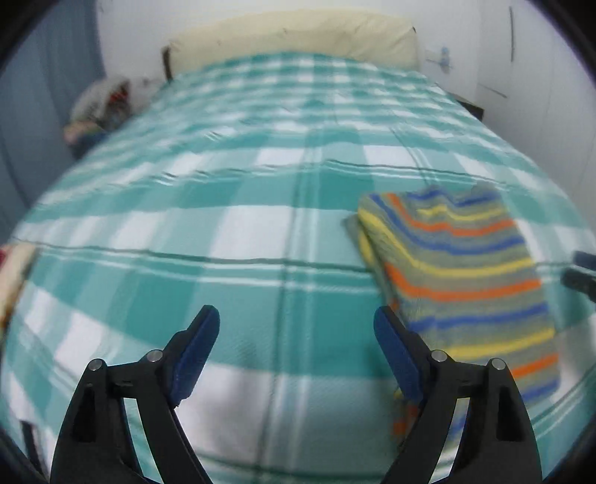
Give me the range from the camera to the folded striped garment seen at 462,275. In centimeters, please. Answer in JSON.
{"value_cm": 15}
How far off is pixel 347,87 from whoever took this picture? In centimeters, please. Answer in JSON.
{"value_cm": 77}
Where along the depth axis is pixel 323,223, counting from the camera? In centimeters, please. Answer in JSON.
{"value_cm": 22}
